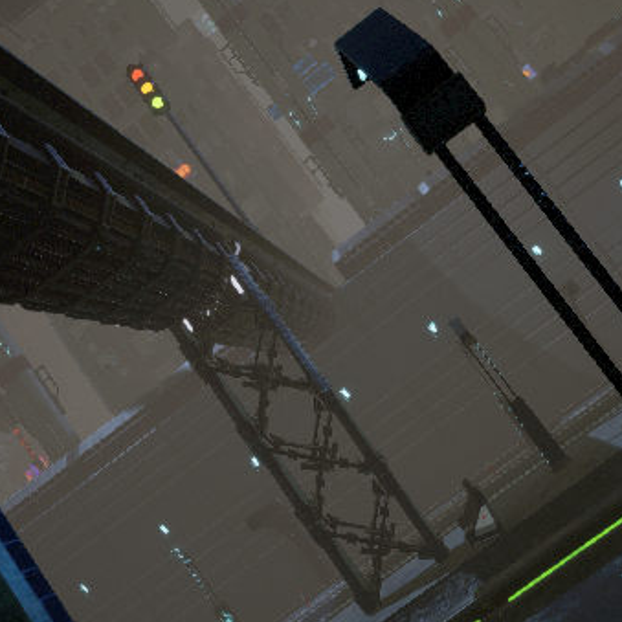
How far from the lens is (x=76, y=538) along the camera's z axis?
1315 inches

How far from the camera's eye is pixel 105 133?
44.0 feet

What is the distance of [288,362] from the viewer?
3145 cm

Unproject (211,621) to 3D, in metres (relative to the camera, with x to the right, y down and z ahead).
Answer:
(-5.13, 16.45, 30.96)

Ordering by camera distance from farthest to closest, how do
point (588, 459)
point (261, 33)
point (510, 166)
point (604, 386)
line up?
point (261, 33), point (604, 386), point (588, 459), point (510, 166)

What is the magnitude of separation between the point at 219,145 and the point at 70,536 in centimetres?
2861

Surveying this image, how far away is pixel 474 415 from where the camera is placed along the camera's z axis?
28413 millimetres

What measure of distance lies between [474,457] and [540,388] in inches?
192

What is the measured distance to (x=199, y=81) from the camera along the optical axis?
51.7 meters

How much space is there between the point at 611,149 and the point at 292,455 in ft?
75.1

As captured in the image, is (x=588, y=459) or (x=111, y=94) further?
(x=111, y=94)

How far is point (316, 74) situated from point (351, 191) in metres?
8.48

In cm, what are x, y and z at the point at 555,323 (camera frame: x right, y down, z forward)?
(1225, 63, 2790)

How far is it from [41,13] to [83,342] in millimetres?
24701

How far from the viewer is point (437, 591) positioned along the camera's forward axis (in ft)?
46.6

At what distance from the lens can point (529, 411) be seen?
53.6 ft

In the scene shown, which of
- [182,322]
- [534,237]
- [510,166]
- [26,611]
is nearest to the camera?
[510,166]

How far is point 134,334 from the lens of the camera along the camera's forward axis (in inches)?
1847

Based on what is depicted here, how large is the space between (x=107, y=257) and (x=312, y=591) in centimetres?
2292

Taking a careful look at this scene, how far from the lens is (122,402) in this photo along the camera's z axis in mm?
44781

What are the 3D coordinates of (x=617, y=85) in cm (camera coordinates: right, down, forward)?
(1550, -1139, 2866)

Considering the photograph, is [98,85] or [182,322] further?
[98,85]

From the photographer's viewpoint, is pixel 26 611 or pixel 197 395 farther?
pixel 197 395
